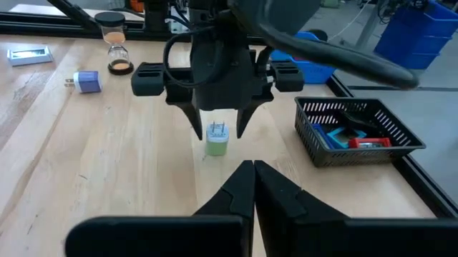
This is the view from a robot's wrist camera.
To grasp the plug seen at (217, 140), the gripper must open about 3 centimeters.
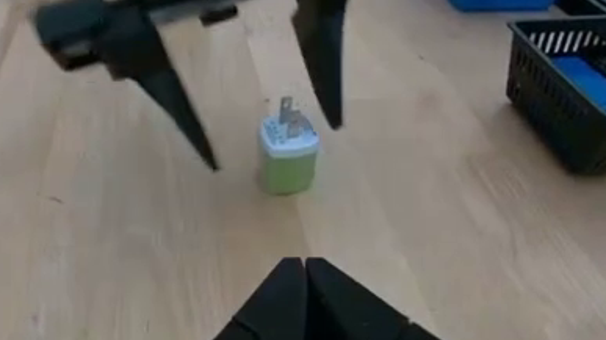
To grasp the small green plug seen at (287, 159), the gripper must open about 3 centimeters.
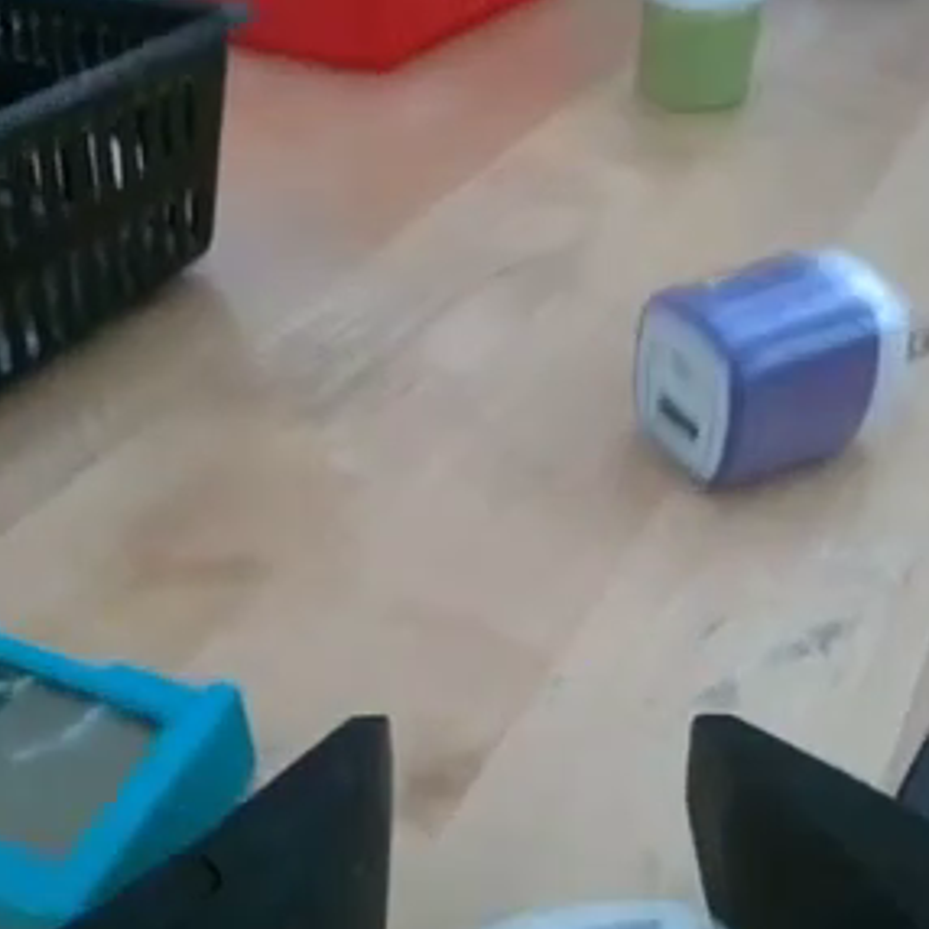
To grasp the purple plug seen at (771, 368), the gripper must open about 5 centimeters.
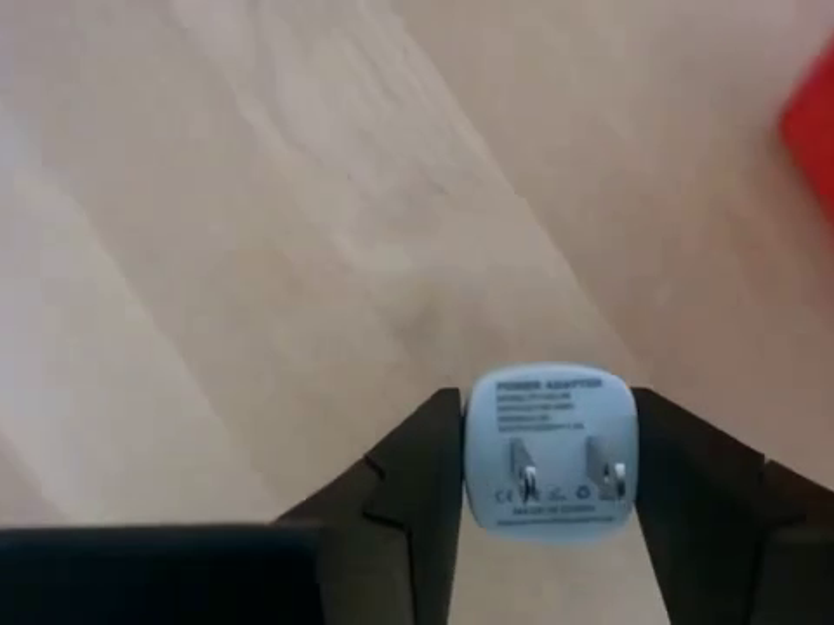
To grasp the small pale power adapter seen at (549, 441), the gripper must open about 3 centimeters.
